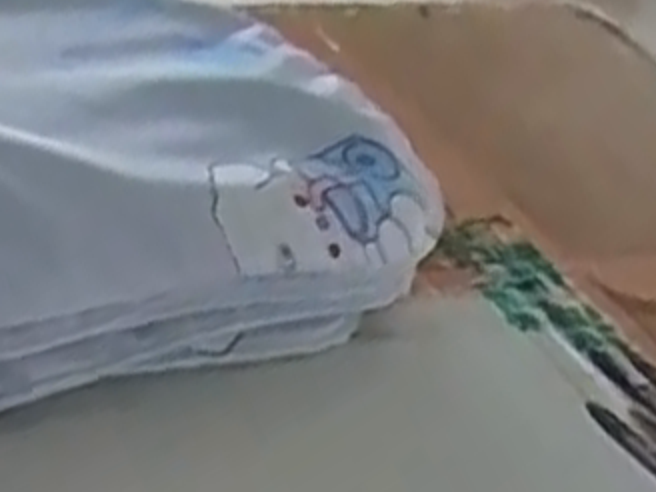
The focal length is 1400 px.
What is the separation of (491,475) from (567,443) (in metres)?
0.040

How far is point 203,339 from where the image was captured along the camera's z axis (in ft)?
2.085

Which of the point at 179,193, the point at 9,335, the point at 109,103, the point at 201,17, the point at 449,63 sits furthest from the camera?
the point at 449,63

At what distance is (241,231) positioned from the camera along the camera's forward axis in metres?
0.648

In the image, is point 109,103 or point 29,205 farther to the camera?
point 109,103

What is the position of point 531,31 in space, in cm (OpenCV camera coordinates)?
(15.5, -16.7, 111.7)

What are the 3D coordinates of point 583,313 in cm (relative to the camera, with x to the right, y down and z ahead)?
(13.3, 3.5, 76.6)

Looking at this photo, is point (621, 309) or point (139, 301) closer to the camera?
point (139, 301)

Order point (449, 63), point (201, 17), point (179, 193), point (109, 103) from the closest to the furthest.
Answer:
point (179, 193), point (109, 103), point (201, 17), point (449, 63)

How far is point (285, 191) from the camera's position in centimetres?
67.3

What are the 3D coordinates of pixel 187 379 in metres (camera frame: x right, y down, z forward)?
(-0.063, 0.060, 0.632)

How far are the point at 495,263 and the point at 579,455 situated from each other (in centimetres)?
16.4

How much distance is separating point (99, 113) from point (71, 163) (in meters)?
0.115

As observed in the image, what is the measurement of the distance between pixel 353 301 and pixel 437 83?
0.387m

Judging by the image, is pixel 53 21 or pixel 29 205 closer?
pixel 29 205

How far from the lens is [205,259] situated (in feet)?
2.070

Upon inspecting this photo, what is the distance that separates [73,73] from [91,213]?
17.2cm

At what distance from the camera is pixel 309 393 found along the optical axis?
2.190 ft

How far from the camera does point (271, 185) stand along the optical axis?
26.28 inches

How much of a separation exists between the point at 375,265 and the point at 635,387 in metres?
0.144

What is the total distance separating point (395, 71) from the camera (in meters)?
1.034

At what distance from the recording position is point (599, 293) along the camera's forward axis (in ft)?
2.631

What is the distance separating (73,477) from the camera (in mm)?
596
